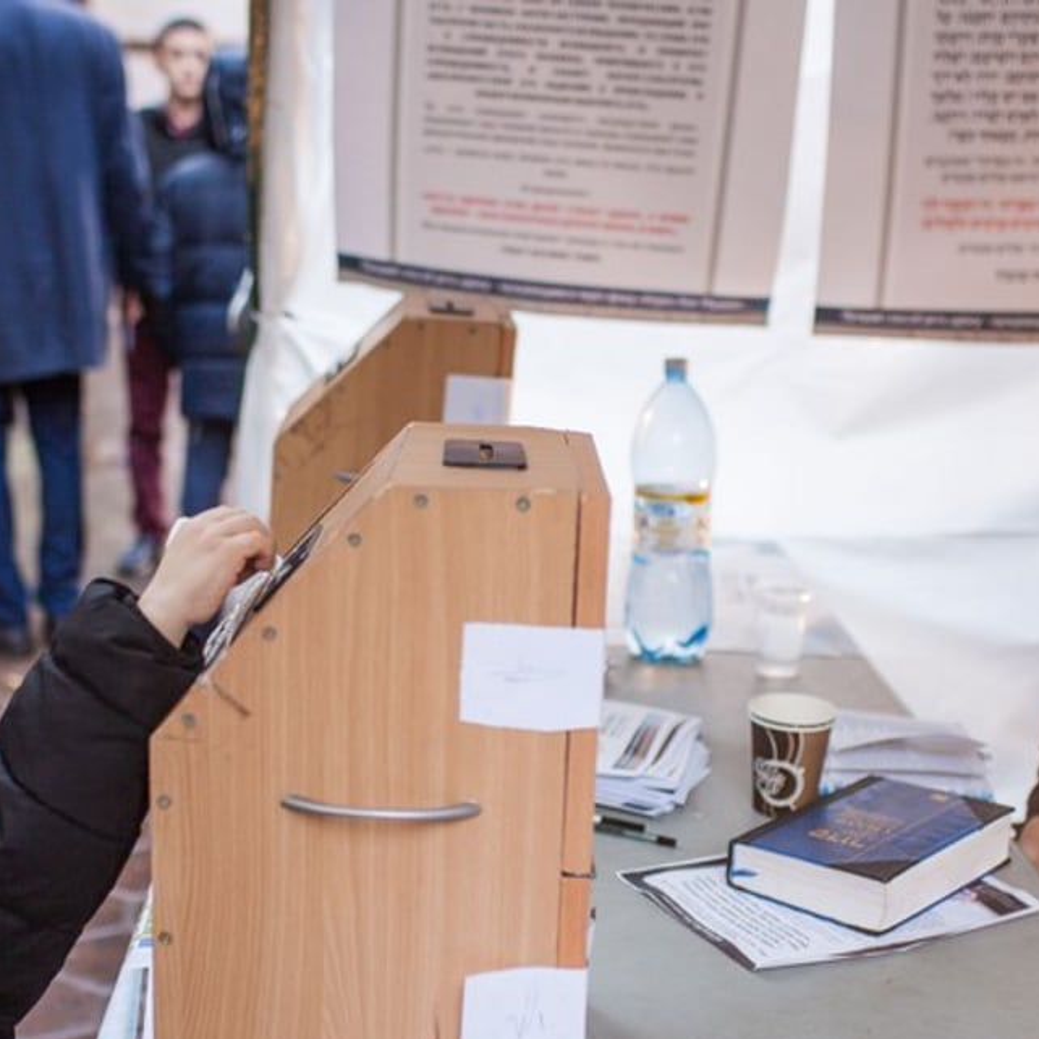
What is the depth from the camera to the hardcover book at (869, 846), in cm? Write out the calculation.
Opposite edges: (726, 877), (1013, 811)
Real size across the view ~ 30.3 cm
Apparent size = sqrt((1013 - 726)**2 + (877 - 811)**2) = 294 px
Focal length ~ 1660 px
Depth = focal length * real size / apparent size = 1660 * 30.3 / 294 = 171.1 cm
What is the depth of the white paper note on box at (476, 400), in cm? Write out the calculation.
Opposite edges: (442, 400), (511, 400)
Real size across the view ~ 9.4 cm
Apparent size = 511 - 442 = 69 px
Depth = focal length * real size / apparent size = 1660 * 9.4 / 69 = 226.1 cm
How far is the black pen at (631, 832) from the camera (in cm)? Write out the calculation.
Opposite edges: (594, 821), (678, 841)
Real size across the view ~ 9.7 cm
Apparent size = sqrt((678 - 594)**2 + (841 - 821)**2) = 86 px
Depth = focal length * real size / apparent size = 1660 * 9.7 / 86 = 187.2 cm
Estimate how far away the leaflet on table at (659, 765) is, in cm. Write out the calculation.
Opposite edges: (652, 706), (652, 817)
Real size across the view ~ 13.5 cm
Apparent size = 817 - 706 = 111 px
Depth = focal length * real size / apparent size = 1660 * 13.5 / 111 = 201.9 cm
